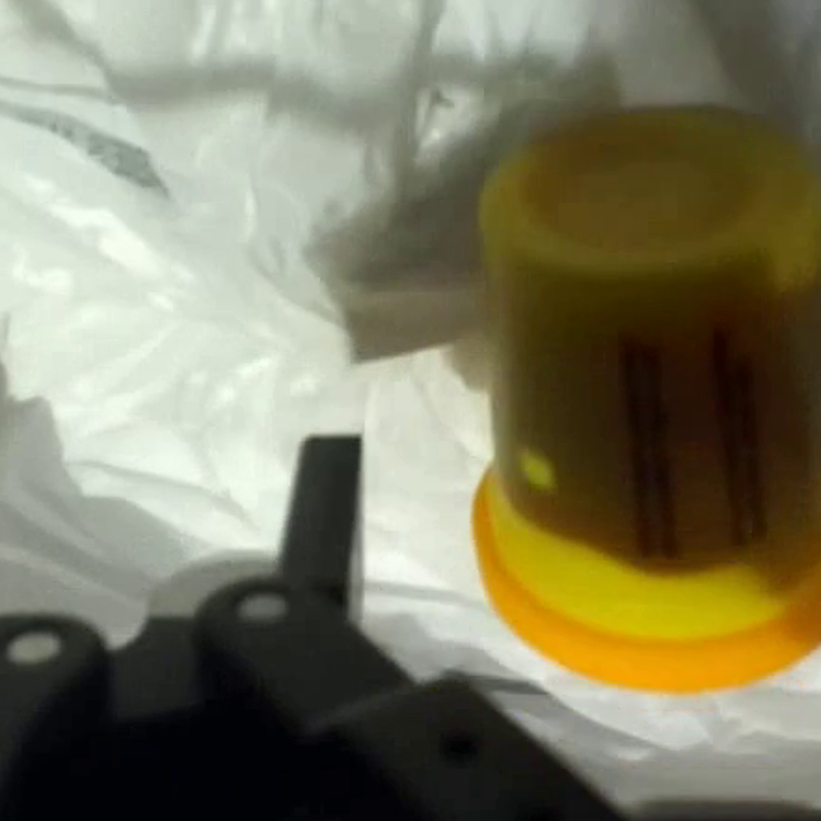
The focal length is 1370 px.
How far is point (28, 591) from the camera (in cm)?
22.1
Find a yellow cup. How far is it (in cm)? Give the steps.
Location: (671, 496)
Edges: (615, 113), (694, 689)
Size in pixels = √((694 − 615)² + (689 − 113)²) = 581 px
Real size ≈ 6.9 cm
Distance from the camera = focal length × real size / size in pixels = 1370 × 6.9 / 581 = 16.3 cm
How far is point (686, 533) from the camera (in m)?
0.156
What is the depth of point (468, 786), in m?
0.090
